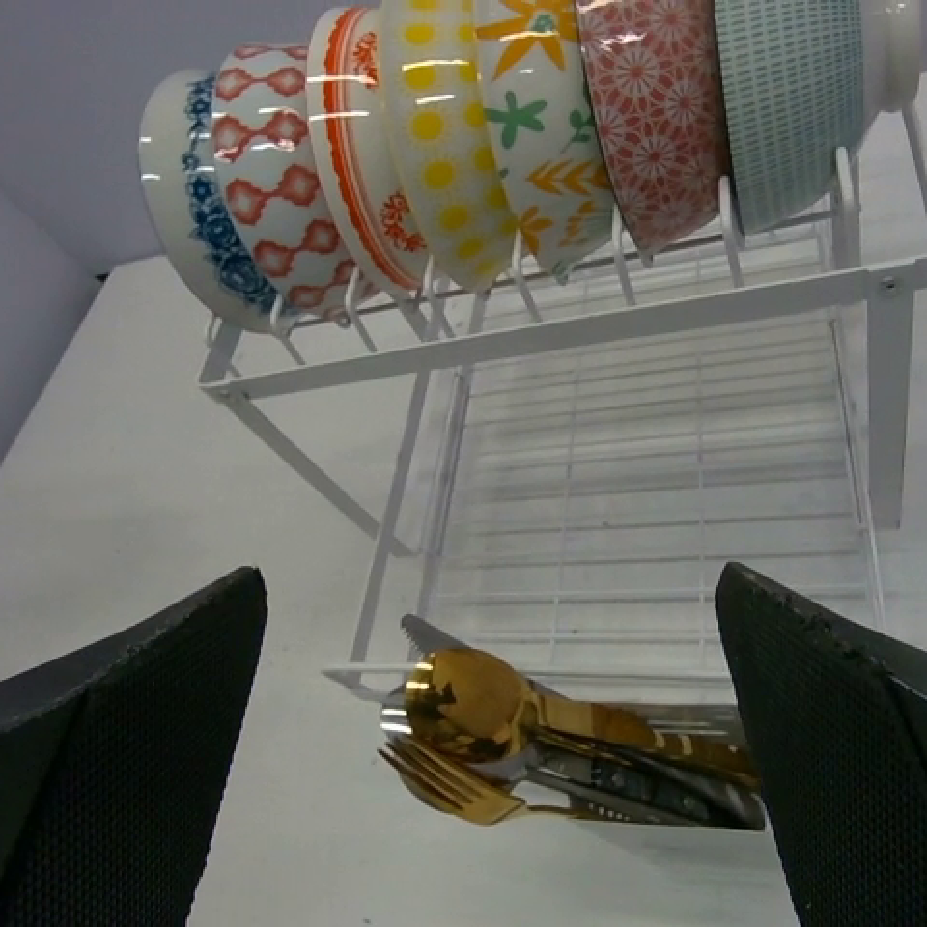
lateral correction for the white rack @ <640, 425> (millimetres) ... 102 to the right
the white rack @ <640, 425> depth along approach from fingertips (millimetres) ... 294
